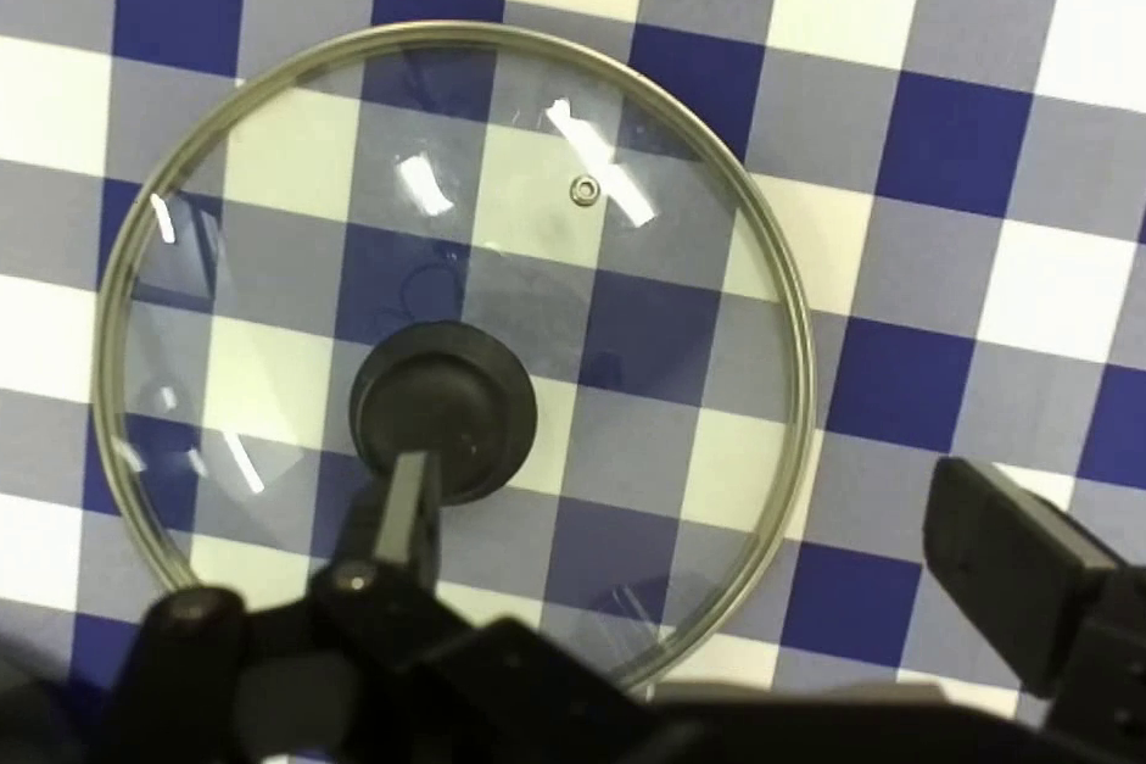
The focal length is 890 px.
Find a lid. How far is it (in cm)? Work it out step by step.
Pixel: (453, 172)
Edges: (111, 260), (811, 406)
Size in the image = sqrt((811 - 111)^2 + (406 - 260)^2) = 715 px
True size ≈ 24.3 cm
Distance = focal length * true size / size in the image = 890 * 24.3 / 715 = 30.2 cm
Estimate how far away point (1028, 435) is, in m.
0.300
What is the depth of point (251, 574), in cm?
32.9
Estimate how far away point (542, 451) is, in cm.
31.2
